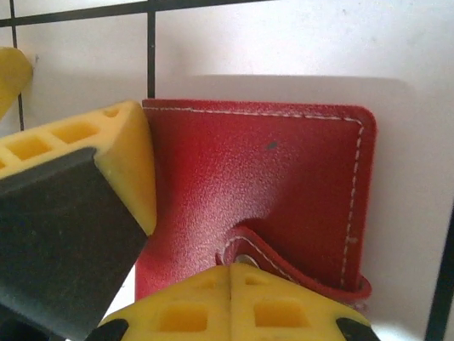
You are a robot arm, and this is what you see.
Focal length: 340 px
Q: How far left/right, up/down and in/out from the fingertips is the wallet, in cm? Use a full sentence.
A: The fingertips will meet the wallet after a gripper-frame move of 0.9 cm to the right, 2.6 cm up and 1.0 cm forward.
